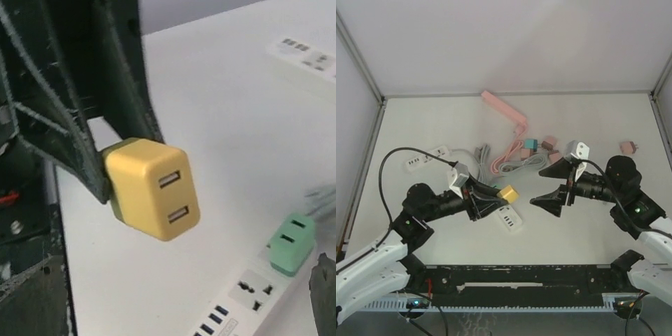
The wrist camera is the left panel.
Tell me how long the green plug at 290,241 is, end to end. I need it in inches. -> Based on the photo, the length of the green plug at 290,241 is estimated at 2.2 inches.
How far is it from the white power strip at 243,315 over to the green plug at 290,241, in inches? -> The distance of the white power strip at 243,315 from the green plug at 290,241 is about 3.1 inches.
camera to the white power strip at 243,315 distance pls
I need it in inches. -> The image puts the white power strip at 243,315 at a depth of 15.1 inches.
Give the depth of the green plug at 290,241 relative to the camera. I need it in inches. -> The camera sees the green plug at 290,241 at a depth of 14.6 inches.
